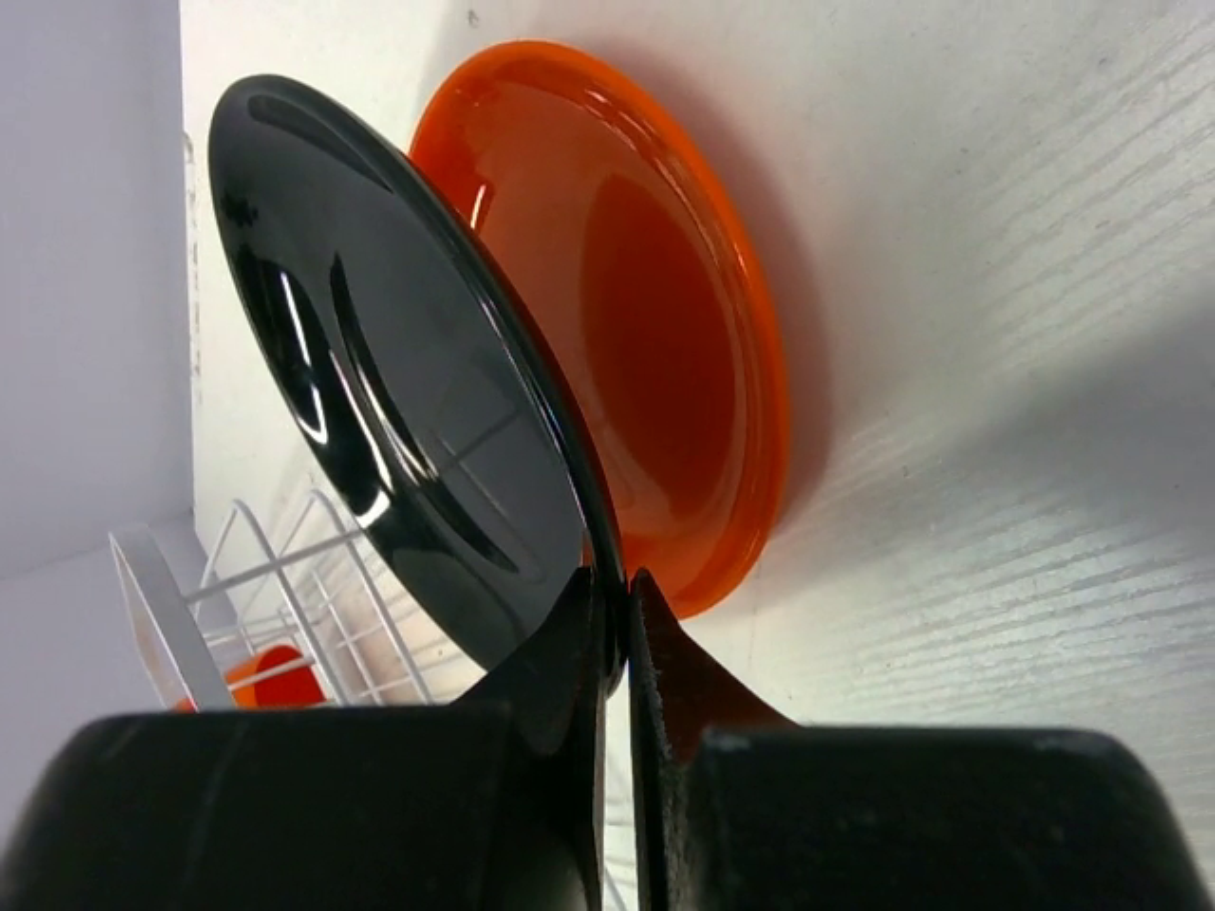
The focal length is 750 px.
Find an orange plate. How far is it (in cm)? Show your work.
Pixel: (674, 325)
Edges: (499, 45), (762, 542)
Size in pixels = √((762 − 499)² + (542 − 45)²) = 562 px
Real size ≈ 12.7 cm
Depth = focal length × real size / size in pixels = 750 × 12.7 / 562 = 16.9 cm
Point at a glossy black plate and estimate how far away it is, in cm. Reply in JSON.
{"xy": [397, 380], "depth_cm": 18.6}
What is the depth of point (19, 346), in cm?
51.9
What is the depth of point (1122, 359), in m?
0.114
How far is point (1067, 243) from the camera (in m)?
0.113
